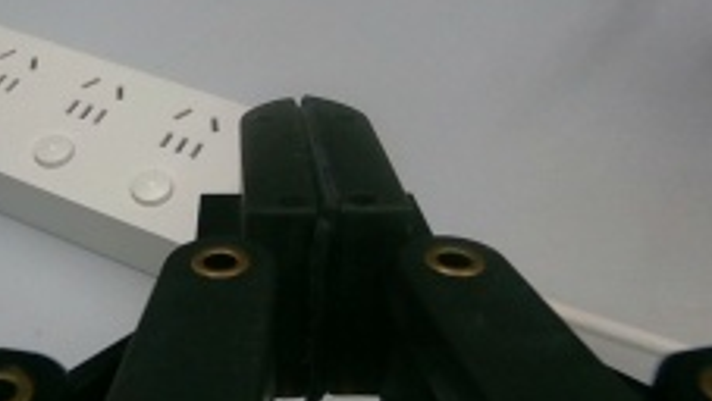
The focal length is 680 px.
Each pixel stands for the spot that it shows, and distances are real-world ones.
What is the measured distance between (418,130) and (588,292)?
0.311ft

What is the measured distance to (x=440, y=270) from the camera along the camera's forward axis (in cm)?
7.9

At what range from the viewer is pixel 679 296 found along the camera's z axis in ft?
0.883

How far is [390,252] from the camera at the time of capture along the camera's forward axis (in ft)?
0.279

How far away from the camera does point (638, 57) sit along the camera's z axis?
34.5cm

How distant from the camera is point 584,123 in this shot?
31.7 cm

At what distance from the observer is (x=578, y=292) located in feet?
0.872

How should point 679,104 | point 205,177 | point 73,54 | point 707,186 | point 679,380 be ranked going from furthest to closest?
point 679,104
point 707,186
point 73,54
point 205,177
point 679,380

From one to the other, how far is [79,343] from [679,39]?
30.9cm

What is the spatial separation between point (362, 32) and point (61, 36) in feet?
0.493

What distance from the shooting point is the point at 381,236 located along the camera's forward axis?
3.33 inches

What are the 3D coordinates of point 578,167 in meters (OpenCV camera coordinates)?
(0.091, -0.014, 0.301)

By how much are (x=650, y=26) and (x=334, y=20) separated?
15.5 centimetres

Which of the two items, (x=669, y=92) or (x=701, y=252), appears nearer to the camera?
(x=701, y=252)

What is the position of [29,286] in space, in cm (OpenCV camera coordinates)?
(-12.3, 3.3, 24.1)

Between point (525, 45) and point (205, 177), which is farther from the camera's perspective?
point (525, 45)

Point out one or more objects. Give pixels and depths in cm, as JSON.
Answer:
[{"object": "power strip", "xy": [23, 126], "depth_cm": 24.6}]

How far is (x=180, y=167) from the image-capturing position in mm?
243
